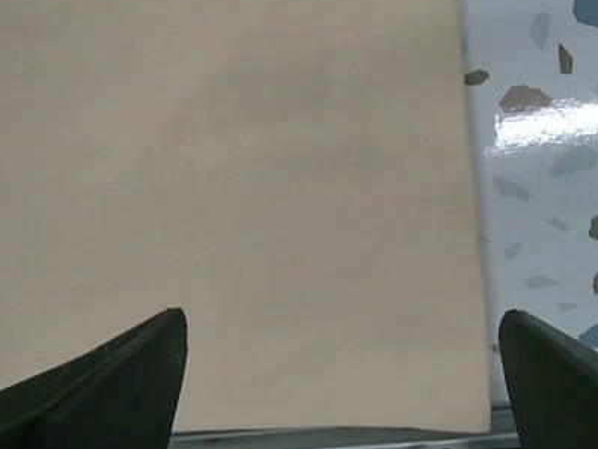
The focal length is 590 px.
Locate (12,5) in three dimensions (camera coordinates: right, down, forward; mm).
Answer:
(-124, -95, 270)

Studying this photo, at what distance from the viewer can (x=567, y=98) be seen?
241 millimetres

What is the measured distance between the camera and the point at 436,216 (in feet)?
0.884

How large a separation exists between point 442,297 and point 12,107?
0.729 feet

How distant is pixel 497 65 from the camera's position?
0.796ft

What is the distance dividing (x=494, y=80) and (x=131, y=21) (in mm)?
156

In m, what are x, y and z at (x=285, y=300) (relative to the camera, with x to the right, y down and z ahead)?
(-0.006, 0.039, 0.302)

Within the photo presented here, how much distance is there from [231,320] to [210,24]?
0.145 meters

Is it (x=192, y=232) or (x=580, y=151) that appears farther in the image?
(x=192, y=232)

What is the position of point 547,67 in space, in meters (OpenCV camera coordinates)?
(0.102, -0.065, 0.238)

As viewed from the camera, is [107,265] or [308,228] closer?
[308,228]

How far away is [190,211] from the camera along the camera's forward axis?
293 millimetres

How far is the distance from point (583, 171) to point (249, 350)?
18.8 cm

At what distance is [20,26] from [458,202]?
8.24 inches

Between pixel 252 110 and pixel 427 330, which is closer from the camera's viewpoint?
pixel 252 110

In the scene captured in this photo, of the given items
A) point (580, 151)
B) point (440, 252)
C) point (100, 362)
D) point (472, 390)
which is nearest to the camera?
point (100, 362)

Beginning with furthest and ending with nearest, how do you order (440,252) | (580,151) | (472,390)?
1. (472,390)
2. (440,252)
3. (580,151)

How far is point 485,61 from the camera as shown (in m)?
0.243

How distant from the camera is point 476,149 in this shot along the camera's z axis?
0.257 metres

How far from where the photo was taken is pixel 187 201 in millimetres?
291

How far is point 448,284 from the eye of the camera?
281 mm

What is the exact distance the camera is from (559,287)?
0.273m

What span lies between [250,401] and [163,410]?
0.208 metres
